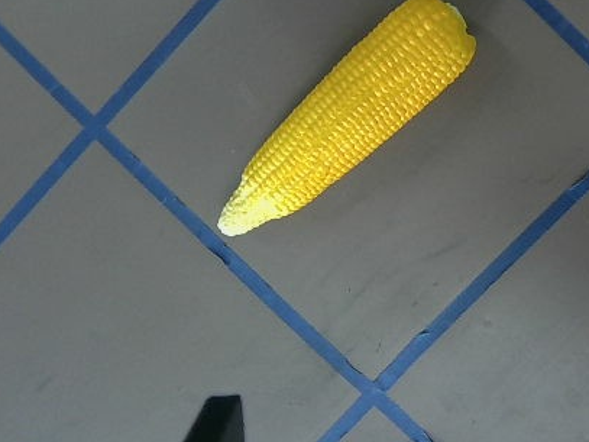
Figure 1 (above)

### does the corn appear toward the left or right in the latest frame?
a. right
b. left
a

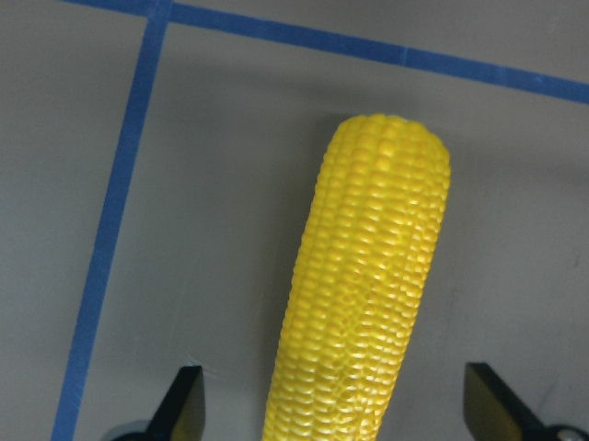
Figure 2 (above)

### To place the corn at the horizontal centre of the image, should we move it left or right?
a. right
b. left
b

